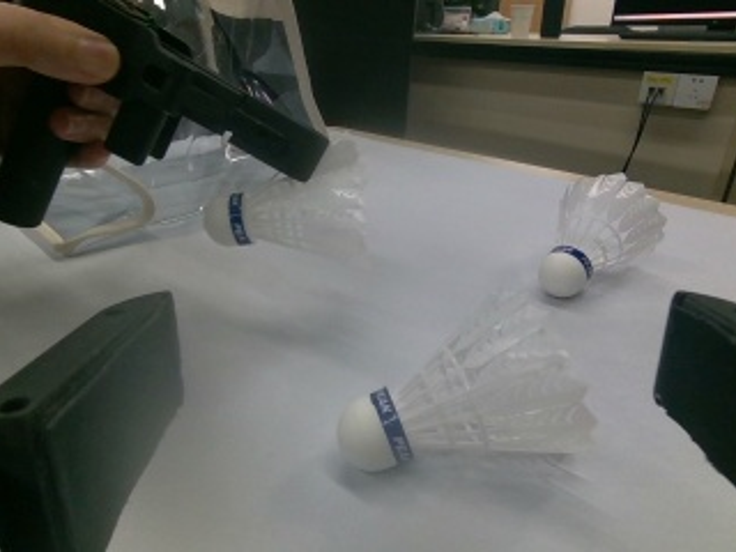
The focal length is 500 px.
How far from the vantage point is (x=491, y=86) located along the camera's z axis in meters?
1.604

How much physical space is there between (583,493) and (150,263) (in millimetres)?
280

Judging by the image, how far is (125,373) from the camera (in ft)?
0.227

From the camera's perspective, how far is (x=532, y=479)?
17.3 centimetres

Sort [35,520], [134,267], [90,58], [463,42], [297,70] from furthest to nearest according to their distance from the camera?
[463,42]
[297,70]
[134,267]
[90,58]
[35,520]

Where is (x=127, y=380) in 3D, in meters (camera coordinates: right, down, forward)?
(-0.034, 0.015, 0.070)

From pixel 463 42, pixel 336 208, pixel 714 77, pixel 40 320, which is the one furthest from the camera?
pixel 463 42

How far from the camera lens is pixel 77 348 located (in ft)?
0.221

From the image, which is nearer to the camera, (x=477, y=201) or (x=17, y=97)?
(x=17, y=97)

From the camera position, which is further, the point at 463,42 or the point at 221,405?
the point at 463,42

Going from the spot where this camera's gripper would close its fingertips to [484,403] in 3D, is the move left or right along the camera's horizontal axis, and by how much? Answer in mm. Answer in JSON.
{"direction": "right", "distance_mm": 28}

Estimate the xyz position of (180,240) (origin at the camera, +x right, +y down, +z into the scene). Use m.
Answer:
(-0.134, -0.026, 0.359)

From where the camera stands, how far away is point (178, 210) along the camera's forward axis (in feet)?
1.310

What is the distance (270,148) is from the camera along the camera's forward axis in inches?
8.70

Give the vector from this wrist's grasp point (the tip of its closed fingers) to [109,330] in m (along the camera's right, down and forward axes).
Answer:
(-0.047, 0.001, -0.040)

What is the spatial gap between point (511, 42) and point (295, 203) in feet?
4.943

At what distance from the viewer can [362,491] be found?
17.0cm

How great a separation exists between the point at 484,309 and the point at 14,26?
0.622 feet

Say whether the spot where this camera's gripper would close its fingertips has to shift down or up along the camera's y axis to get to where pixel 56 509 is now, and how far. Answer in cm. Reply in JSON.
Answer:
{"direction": "down", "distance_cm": 2.0}

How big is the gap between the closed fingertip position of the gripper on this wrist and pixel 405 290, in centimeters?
18.0

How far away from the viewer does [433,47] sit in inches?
66.54

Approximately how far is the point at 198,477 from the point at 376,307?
0.130 m

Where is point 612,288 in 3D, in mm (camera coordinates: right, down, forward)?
(143, 7, 291)

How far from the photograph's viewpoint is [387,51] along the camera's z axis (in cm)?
131.5

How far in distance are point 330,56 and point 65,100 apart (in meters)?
1.050

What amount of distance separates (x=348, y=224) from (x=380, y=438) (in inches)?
4.09
